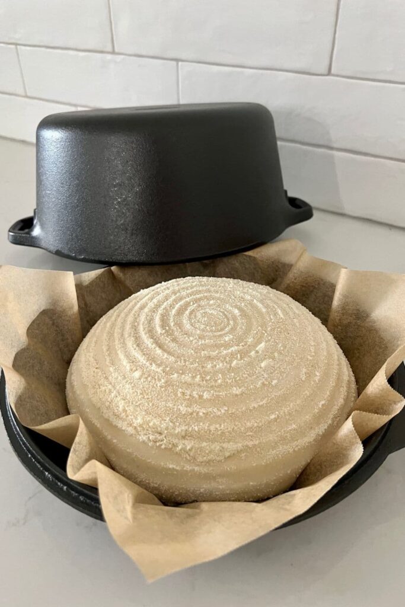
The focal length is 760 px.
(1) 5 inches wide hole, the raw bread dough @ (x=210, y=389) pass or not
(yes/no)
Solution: no
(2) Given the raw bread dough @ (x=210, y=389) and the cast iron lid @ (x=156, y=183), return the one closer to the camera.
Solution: the raw bread dough
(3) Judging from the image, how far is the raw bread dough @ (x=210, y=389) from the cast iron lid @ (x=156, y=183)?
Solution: 22.7 centimetres
